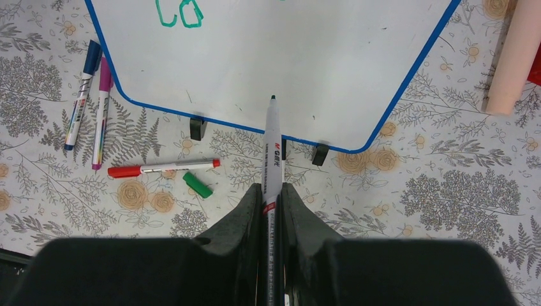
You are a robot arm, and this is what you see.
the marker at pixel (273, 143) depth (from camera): 147 mm
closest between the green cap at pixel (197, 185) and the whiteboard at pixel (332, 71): the whiteboard
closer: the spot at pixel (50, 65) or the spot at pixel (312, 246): the spot at pixel (312, 246)
